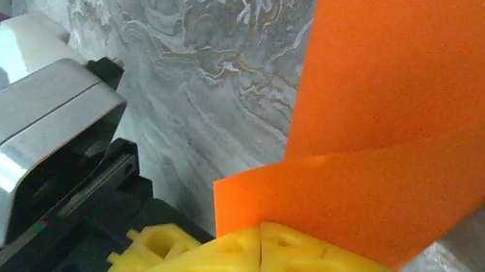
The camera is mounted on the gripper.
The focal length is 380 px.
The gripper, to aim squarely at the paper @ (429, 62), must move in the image up.
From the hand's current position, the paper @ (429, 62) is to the right.
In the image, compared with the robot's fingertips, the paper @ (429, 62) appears higher.
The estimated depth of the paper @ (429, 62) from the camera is 0.09 m.
